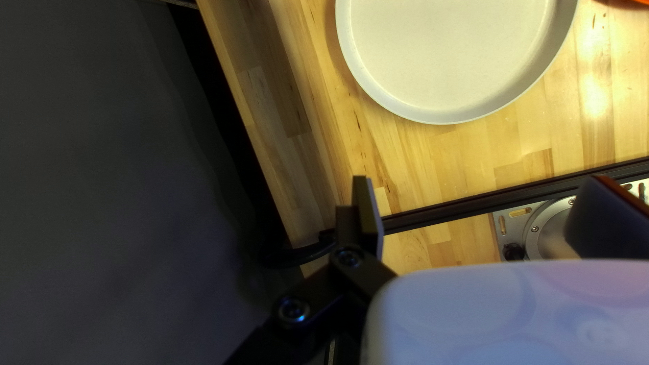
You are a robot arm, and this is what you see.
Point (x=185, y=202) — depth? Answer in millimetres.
490 mm

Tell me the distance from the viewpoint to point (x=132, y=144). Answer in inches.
16.7 in

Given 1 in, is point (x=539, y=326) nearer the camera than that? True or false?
false

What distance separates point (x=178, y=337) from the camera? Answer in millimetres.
415 mm

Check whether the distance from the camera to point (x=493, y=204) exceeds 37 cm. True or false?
true

